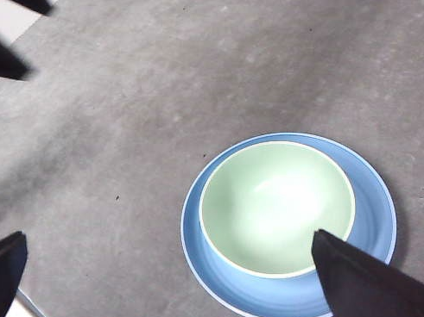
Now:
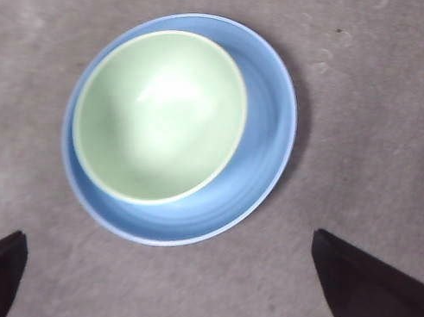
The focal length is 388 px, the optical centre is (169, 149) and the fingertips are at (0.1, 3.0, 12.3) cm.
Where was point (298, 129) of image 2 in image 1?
[396, 249]
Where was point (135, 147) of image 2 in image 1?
[239, 230]
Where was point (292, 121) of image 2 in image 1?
[391, 241]
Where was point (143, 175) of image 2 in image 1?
[244, 254]
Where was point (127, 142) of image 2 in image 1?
[234, 224]
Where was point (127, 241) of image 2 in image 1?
[220, 311]
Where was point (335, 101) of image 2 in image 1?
out of view
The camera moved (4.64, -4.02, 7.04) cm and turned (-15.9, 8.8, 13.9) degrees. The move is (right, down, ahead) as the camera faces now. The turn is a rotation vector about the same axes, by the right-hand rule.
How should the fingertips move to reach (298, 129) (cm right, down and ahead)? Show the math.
Match in image 1: (396, 249)
Lens distortion: small
Without the rotation = (396, 249) rotated by (15.9, -8.8, -13.9) degrees = (323, 92)
Disparity in y = 92 - 129 = -37 px
Pixels from centre = 92 - 149 = -57 px
Depth = (focal length * move down - pixels from centre * move ahead) / disparity = (388 * (-4.02) - (-57) * 7.04) / (-37) = (-1559.76 - (-401.28)) / (-37) = -1158.48 / (-37) = 31.3 cm
Right of the camera = (x - centre x) * depth / focal length = (298 - 169) * 31.3 / 388 = 10.4 cm
Down from the camera = (y - centre y) * depth / focal length = (129 - 149) * 31.3 / 388 = -1.6 cm
Offset = (right, down, depth) - fingertips = (10.4, -1.6, 31.3) - (0.1, 3.0, 12.3) = (10.3, -4.6, 19.0) cm
Between the fingers? no
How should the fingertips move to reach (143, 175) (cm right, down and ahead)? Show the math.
Match in image 1: (244, 254)
Lens distortion: small
Without the rotation = (244, 254) rotated by (15.9, -8.8, -13.9) degrees = (191, 131)
Disparity in x = 191 - 143 = 48 px
Pixels from centre = 191 - 169 = 22 px
Depth = (focal length * move right - pixels from centre * move ahead) / disparity = (388 * 4.64 - 22 * 7.04) / 48 = (1800.32 - 154.88) / 48 = 1645.44 / 48 = 34.3 cm
Right of the camera = (x - centre x) * depth / focal length = (143 - 169) * 34.3 / 388 = -2.3 cm
Down from the camera = (y - centre y) * depth / focal length = (175 - 149) * 34.3 / 388 = 2.3 cm
Offset = (right, down, depth) - fingertips = (-2.3, 2.3, 34.3) - (0.1, 3.0, 12.3) = (-2.4, -0.7, 22.0) cm
Between the fingers? no
